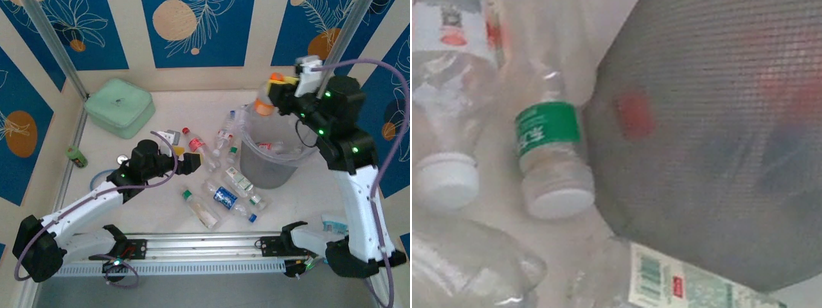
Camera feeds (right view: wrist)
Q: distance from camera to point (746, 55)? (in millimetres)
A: roughly 272 mm
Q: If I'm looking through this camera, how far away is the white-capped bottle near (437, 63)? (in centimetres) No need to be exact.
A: roughly 32 cm
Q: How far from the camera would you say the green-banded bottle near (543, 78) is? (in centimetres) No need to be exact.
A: roughly 36 cm
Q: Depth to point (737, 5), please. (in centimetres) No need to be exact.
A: roughly 27 cm
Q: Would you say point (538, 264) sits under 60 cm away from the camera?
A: yes
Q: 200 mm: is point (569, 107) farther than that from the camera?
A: yes
